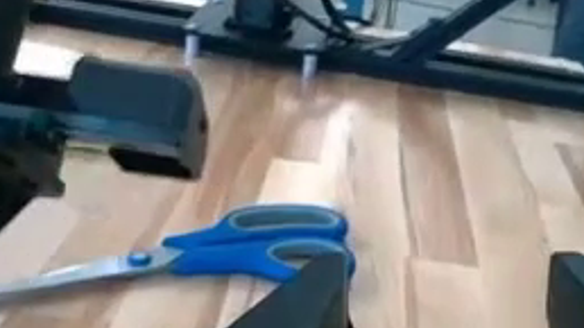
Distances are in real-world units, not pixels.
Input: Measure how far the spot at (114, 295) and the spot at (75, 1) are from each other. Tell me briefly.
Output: Somewhere around 44.5 cm.
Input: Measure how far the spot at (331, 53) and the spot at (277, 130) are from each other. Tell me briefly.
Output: Somewhere around 15.8 cm.
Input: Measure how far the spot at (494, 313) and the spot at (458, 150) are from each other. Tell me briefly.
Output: Somewhere around 20.8 cm.
